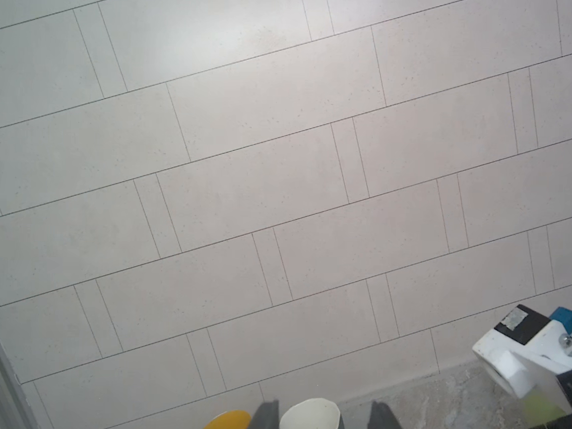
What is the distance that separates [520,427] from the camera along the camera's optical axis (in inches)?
17.20

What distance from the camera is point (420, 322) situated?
0.609m

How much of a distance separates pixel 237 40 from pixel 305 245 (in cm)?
32.8

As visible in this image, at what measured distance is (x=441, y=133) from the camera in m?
0.560

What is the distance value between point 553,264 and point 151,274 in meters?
0.734

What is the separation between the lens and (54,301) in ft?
2.013

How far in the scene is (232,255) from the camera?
0.598 meters

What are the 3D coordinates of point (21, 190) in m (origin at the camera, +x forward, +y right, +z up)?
(0.588, -0.415, 0.035)

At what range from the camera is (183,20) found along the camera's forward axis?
0.545 m

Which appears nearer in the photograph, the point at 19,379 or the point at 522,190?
the point at 522,190

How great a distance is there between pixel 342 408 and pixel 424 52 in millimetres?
590

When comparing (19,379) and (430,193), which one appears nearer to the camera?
(430,193)

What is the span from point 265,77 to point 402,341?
0.502 meters

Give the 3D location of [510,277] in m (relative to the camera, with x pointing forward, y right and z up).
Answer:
(0.592, 0.426, -0.112)

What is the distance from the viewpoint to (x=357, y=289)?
0.603 m

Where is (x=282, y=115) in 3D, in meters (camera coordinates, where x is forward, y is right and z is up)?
(0.562, -0.002, 0.150)

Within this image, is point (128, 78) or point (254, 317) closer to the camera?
point (128, 78)

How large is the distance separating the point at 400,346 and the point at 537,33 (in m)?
0.563

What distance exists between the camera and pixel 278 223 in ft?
1.931

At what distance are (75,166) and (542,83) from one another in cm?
78.6

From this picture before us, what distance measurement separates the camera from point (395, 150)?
0.566 meters
